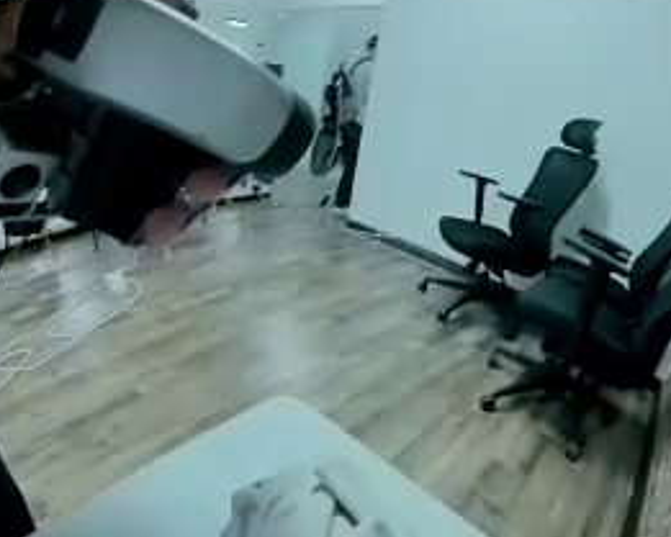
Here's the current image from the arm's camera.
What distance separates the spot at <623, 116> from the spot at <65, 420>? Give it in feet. about 9.4 feet
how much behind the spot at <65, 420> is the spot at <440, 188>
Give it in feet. about 5.1 feet
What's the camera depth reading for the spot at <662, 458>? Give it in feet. about 3.4 feet
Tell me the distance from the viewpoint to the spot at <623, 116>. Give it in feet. about 6.2 feet
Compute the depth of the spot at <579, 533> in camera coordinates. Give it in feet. about 2.9 feet
